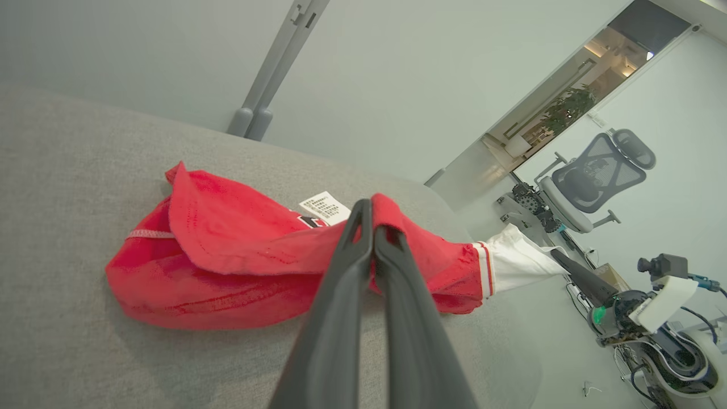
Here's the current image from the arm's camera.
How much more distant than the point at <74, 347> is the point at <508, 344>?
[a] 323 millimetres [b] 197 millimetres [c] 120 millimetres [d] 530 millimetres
a
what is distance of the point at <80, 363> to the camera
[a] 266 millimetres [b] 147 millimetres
b
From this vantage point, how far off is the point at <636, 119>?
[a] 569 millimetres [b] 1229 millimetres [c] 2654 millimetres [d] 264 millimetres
c
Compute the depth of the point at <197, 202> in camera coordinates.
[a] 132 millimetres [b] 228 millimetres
b
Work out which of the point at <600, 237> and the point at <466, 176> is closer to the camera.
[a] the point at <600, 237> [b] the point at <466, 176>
b
